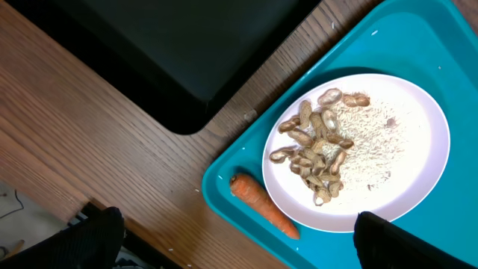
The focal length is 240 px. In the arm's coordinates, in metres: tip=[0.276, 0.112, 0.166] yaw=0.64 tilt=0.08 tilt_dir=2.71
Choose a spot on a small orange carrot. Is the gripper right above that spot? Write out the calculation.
Small orange carrot: pixel (248, 190)
Where the gripper would land: (245, 104)
Gap right in the picture ≈ 0.005 m
Gap up in the picture ≈ -0.089 m
Picture right, in the arm's axes = (cos(yaw), sin(yaw)) = (cos(0.64), sin(0.64)) = (0.802, 0.597)
Picture up, in the arm's axes = (-sin(yaw), cos(yaw)) = (-0.597, 0.802)
Move = gap right × picture right + gap up × picture up = 0.005 × (0.802, 0.597) + (-0.089) × (-0.597, 0.802) = (0.057, -0.068) m
New position = tip + move = (0.276, 0.112) + (0.057, -0.068) = (0.333, 0.044) m
Length of the move = √(0.057² + (-0.068)²) = 0.089 m
Lined up (within 0.02 m)? 0.089 ≥ 0.02, so no
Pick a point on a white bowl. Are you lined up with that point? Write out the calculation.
White bowl: pixel (327, 217)
Where the gripper would land: (245, 104)
Gap right in the picture ≈ 0.103 m
Gap up in the picture ≈ -0.135 m
Picture right, in the arm's axes = (cos(yaw), sin(yaw)) = (cos(0.64), sin(0.64)) = (0.802, 0.597)
Picture up, in the arm's axes = (-sin(yaw), cos(yaw)) = (-0.597, 0.802)
Move = gap right × picture right + gap up × picture up = 0.103 × (0.802, 0.597) + (-0.135) × (-0.597, 0.802) = (0.163, -0.047) m
New position = tip + move = (0.276, 0.112) + (0.163, -0.047) = (0.439, 0.065) m
Length of the move = √(0.163² + (-0.047)²) = 0.170 m
Lined up (within 0.02 m)? 0.170 ≥ 0.02, so no
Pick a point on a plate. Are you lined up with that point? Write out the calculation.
Plate: pixel (385, 193)
Where the gripper would land: (245, 104)
Gap right in the picture ≈ 0.165 m
Gap up in the picture ≈ -0.099 m
Picture right, in the arm's axes = (cos(yaw), sin(yaw)) = (cos(0.64), sin(0.64)) = (0.802, 0.597)
Picture up, in the arm's axes = (-sin(yaw), cos(yaw)) = (-0.597, 0.802)
Move = gap right × picture right + gap up × picture up = 0.165 × (0.802, 0.597) + (-0.099) × (-0.597, 0.802) = (0.191, 0.019) m
New position = tip + move = (0.276, 0.112) + (0.191, 0.019) = (0.467, 0.131) m
Length of the move = √(0.191² + 0.019²) = 0.192 m
Lined up (within 0.02 m)? 0.192 ≥ 0.02, so no
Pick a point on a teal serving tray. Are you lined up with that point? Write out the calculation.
Teal serving tray: pixel (412, 42)
Where the gripper would land: (245, 104)
Gap right in the picture ≈ 0.153 m
Gap up in the picture ≈ 0.065 m
Picture right, in the arm's axes = (cos(yaw), sin(yaw)) = (cos(0.64), sin(0.64)) = (0.802, 0.597)
Picture up, in the arm's axes = (-sin(yaw), cos(yaw)) = (-0.597, 0.802)
Move = gap right × picture right + gap up × picture up = 0.153 × (0.802, 0.597) + 0.065 × (-0.597, 0.802) = (0.084, 0.143) m
New position = tip + move = (0.276, 0.112) + (0.084, 0.143) = (0.360, 0.255) m
Length of the move = √(0.084² + 0.143²) = 0.166 m
Lined up (within 0.02 m)? 0.166 ≥ 0.02, so no
